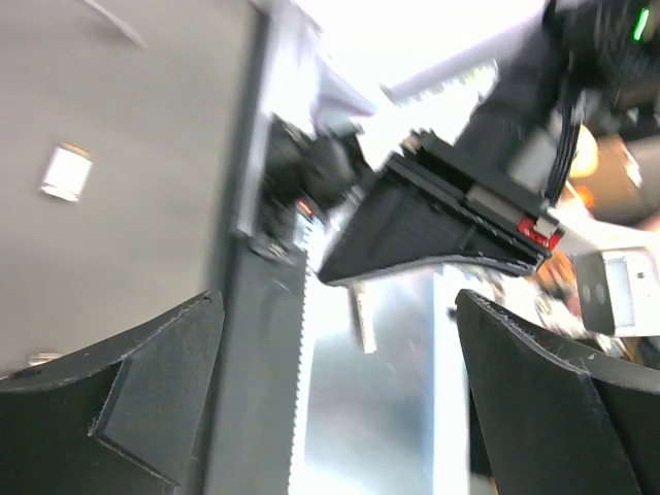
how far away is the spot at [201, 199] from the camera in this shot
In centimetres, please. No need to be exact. around 46cm
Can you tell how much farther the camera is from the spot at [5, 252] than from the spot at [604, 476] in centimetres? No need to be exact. around 25cm
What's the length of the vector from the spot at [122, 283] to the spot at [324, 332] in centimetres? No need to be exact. around 28cm
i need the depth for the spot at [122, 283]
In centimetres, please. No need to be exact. around 38cm
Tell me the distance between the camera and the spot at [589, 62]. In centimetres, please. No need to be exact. around 19cm
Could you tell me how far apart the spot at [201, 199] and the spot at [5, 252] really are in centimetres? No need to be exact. around 19cm
